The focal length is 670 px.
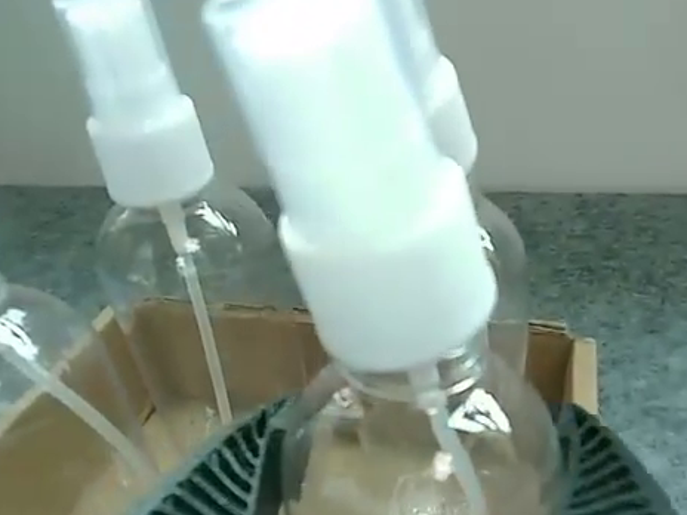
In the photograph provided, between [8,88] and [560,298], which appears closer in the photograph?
[560,298]

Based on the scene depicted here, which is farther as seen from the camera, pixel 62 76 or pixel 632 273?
pixel 62 76

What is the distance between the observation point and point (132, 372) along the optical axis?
0.744 ft

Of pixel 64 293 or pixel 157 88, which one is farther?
pixel 64 293

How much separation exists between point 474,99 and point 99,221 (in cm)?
21.3

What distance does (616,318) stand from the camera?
9.58 inches

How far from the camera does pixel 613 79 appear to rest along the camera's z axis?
29.9cm

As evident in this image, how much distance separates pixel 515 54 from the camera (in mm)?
306

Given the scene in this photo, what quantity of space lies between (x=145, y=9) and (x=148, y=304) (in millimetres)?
63

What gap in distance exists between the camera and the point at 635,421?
0.663 ft

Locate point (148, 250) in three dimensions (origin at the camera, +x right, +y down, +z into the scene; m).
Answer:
(-0.043, -0.001, 0.151)

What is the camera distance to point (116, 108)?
134 millimetres

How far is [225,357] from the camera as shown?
0.552 feet

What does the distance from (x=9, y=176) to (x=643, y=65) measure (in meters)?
0.379

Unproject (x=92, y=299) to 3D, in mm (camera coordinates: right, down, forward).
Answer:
(-114, 19, 310)

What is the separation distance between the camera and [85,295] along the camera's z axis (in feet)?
1.033

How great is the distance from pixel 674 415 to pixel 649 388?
0.042 feet

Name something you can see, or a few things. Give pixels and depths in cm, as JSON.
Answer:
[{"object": "box", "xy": [582, 385], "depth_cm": 16.2}]
